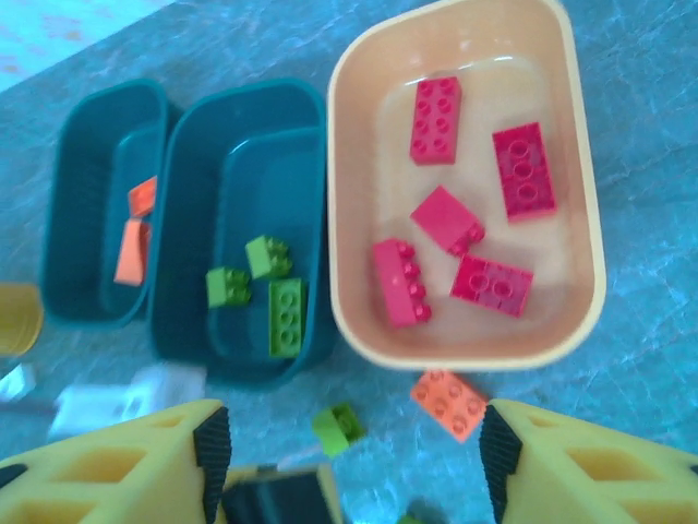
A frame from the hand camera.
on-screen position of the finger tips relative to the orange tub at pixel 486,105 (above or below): below
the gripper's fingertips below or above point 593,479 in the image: above
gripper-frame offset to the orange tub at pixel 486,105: 4.0 in to the right; 1.4 in up; 10.9 in forward
